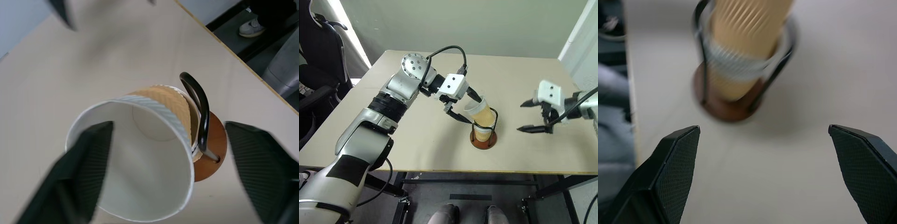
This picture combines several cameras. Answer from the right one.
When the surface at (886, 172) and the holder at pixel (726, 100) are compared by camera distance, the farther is the holder at pixel (726, 100).
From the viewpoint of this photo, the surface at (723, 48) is 16 cm away.
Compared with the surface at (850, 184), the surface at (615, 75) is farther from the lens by 39 cm.
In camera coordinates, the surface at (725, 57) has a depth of 16 cm.
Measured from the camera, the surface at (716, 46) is 16 cm away.
